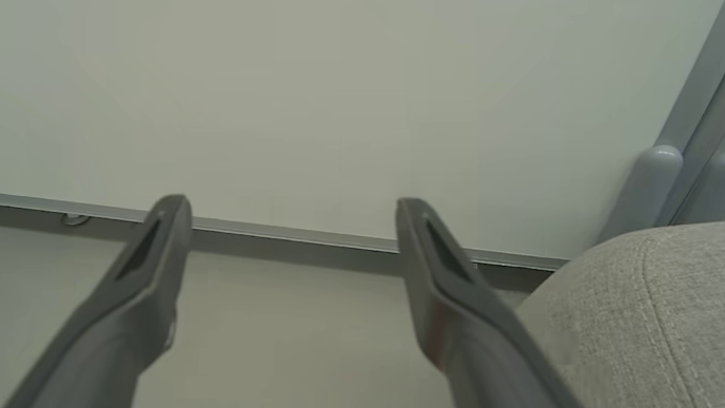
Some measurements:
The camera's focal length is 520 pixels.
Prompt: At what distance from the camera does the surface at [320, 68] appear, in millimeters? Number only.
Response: 481

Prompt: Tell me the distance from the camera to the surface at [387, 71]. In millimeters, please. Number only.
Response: 484

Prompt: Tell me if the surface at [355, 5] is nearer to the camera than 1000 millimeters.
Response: yep

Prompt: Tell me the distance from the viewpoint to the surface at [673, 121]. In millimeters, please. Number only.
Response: 513

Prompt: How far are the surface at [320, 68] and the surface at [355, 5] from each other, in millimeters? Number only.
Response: 66

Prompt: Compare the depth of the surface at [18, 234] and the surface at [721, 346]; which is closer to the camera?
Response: surface at [721, 346]

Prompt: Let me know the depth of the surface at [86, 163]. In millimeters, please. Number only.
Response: 557

